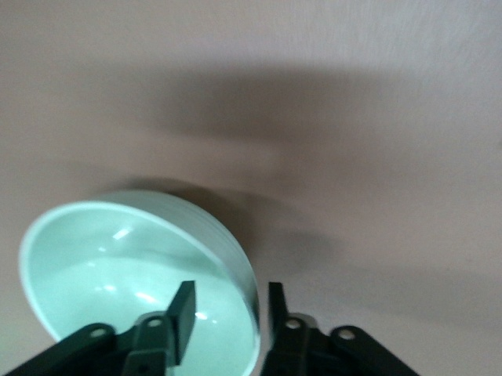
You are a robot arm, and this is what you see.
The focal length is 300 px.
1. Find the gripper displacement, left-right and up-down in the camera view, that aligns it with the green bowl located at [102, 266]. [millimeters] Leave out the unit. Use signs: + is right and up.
(-88, 5)
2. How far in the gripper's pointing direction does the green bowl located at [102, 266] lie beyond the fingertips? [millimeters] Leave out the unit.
36
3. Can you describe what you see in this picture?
My black gripper fingers are at a shiny pale mint-green bowl on a plain, pinkish-beige surface with soft shadows.
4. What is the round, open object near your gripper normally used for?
Holding food
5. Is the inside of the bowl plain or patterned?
Plain, with shiny highlights
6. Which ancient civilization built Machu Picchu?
The Inca
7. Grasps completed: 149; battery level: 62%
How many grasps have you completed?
149 grasps
